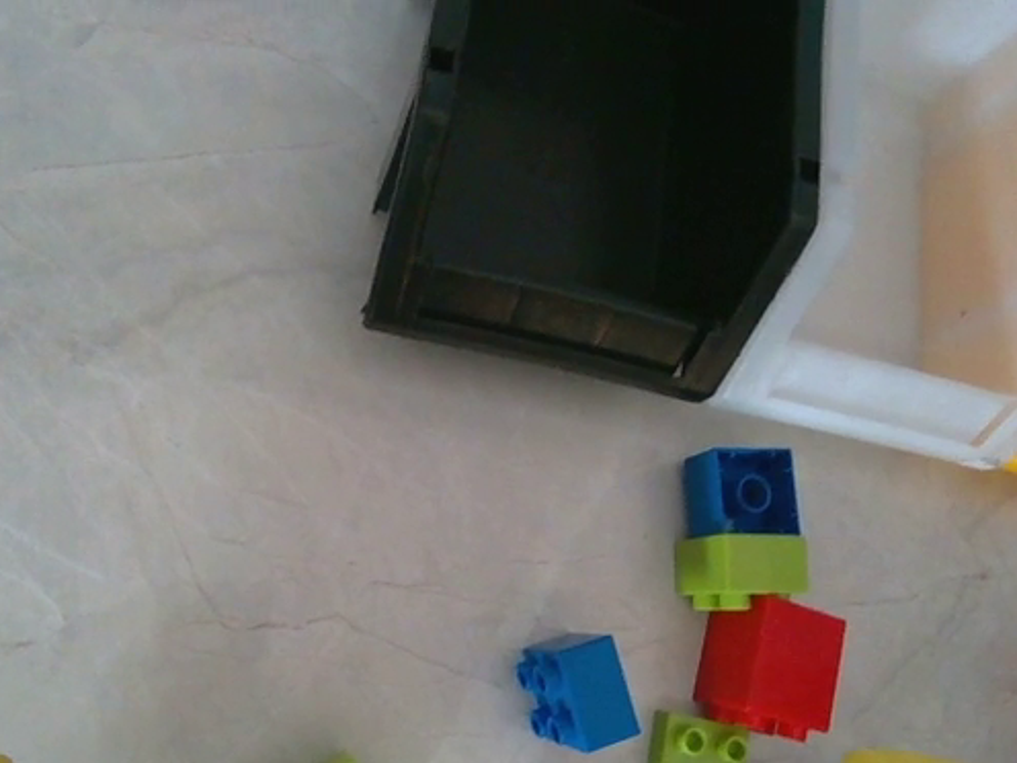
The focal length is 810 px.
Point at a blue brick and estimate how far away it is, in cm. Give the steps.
Position in the image: (577, 690)
Edges: (560, 639), (593, 751)
Span in the image = √((593 − 560)² + (751 − 639)²) = 117 px
Real span ≈ 3.4 cm
Depth = focal length × real span / span in the image = 810 × 3.4 / 117 = 23.5 cm
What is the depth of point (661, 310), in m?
0.254
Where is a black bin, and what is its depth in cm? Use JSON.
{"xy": [605, 181], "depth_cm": 30.5}
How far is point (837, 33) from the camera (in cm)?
24.4
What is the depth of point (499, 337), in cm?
25.4
